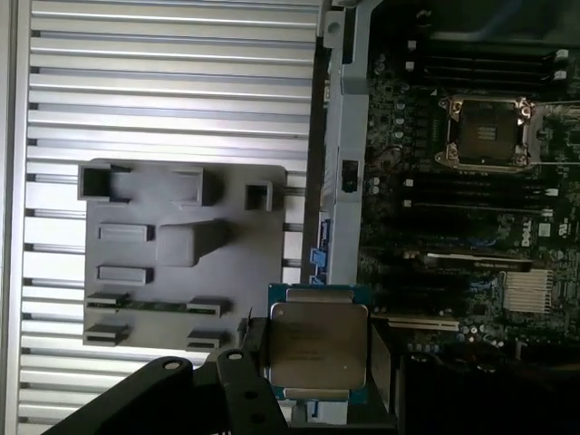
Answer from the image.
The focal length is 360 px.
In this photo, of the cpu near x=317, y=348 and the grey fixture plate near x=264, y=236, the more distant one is the grey fixture plate.
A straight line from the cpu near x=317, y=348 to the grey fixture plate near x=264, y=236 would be 24.1 centimeters long.
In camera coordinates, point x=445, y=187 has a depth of 36.5 centimeters.
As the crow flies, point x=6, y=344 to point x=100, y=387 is 11.9 centimeters.
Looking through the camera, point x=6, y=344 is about 41.0 centimeters away.
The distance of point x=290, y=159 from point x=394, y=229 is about 13.3 centimeters.
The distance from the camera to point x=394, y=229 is 37.0 centimeters.
